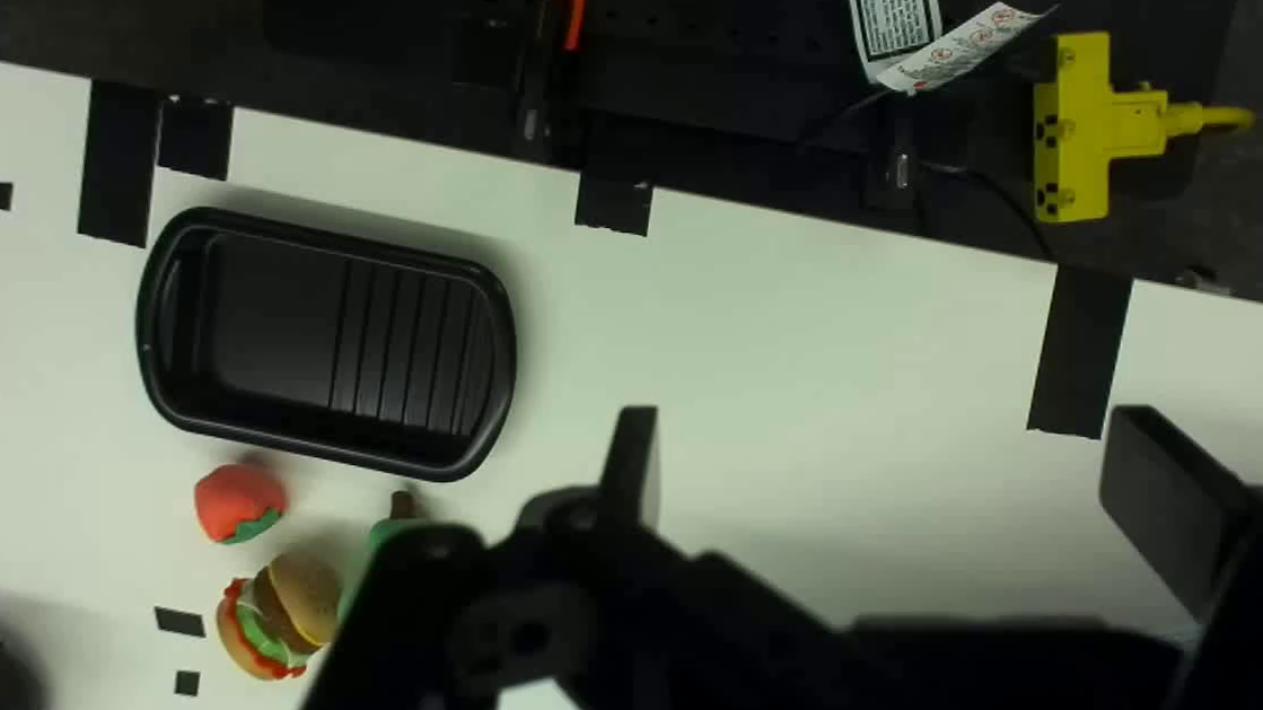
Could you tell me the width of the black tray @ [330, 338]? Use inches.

Around 6.0 inches, I'd say.

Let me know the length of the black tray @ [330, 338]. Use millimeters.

Estimated 256 millimeters.

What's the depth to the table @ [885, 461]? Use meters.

About 0.573 meters.

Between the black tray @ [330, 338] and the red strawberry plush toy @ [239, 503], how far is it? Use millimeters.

Roughly 123 millimeters.

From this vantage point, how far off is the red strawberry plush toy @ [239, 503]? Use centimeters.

Depth: 55.4 centimeters.

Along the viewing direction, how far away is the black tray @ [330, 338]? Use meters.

I'd say 0.577 meters.

